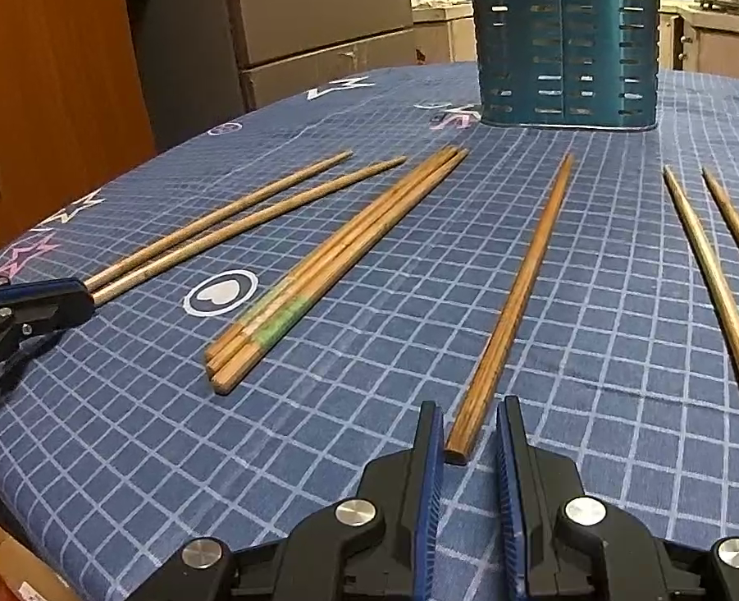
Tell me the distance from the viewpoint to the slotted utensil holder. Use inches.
12.4
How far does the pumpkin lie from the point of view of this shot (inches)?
Not in frame.
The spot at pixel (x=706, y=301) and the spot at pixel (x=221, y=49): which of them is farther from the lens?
spot at pixel (x=221, y=49)
